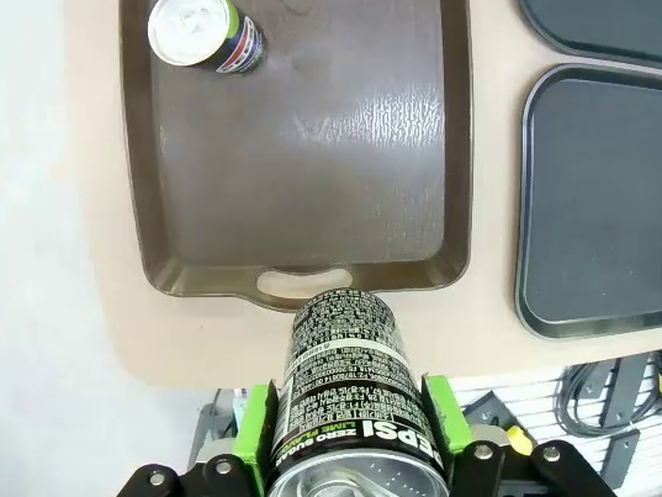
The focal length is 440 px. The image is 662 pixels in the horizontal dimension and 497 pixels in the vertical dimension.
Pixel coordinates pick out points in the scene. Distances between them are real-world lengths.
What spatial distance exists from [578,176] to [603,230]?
62 mm

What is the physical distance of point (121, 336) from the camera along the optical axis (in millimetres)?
432

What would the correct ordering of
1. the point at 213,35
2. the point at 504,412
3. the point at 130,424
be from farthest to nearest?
the point at 130,424, the point at 504,412, the point at 213,35

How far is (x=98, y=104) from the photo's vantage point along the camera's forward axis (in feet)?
1.174

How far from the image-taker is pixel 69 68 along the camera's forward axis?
13.63 inches

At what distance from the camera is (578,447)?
0.650 meters

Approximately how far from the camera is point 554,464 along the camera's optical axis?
3.71 inches

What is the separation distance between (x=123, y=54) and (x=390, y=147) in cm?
24.0

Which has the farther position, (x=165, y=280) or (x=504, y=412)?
(x=504, y=412)

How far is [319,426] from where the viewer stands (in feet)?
0.363

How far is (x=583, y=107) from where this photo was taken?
0.345 metres

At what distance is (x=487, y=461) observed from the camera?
0.321 feet

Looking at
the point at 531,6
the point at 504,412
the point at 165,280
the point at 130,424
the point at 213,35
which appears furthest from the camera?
the point at 130,424

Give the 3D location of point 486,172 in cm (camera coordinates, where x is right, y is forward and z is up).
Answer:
(13.4, 36.8, 6.8)

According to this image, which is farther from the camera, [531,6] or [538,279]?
[538,279]

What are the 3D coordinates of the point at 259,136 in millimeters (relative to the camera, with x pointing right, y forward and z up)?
(-60, 364, 95)

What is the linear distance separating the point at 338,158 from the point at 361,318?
0.226m

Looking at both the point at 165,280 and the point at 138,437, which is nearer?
the point at 165,280

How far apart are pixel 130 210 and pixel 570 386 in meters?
0.637

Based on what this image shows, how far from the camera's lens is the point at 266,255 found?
397mm

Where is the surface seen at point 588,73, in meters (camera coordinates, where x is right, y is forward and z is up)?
(0.227, 0.332, 0.162)

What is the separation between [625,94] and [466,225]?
207mm

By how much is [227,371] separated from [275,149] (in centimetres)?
23.0
